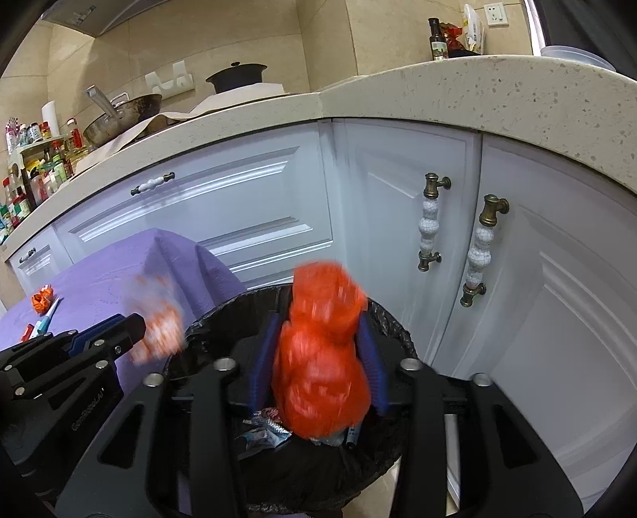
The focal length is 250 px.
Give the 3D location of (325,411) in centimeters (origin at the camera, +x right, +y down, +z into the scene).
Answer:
(0.2, 6.1, 8.3)

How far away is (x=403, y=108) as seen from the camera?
0.712 feet

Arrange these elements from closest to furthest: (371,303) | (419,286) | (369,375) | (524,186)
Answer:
(369,375), (524,186), (371,303), (419,286)

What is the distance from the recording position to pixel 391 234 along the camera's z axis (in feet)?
1.30

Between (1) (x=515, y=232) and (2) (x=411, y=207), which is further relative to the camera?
(2) (x=411, y=207)

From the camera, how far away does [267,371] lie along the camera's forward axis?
3.16 inches

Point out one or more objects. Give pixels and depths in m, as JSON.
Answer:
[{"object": "orange plastic bag", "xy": [321, 359], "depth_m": 0.092}]

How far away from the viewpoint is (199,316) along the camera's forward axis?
40.7cm

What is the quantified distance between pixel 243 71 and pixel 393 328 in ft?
2.53

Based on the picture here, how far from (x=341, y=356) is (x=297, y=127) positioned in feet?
1.64

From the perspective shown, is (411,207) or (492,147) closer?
(492,147)

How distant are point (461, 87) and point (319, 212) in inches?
19.22

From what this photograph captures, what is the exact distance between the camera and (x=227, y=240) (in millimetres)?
574

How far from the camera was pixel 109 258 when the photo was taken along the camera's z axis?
1.025 feet

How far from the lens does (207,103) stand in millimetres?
520

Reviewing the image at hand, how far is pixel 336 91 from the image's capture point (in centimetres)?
36.0

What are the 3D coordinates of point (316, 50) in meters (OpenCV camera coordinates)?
(-0.011, -0.760, 0.664)

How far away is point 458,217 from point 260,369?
23.6 centimetres
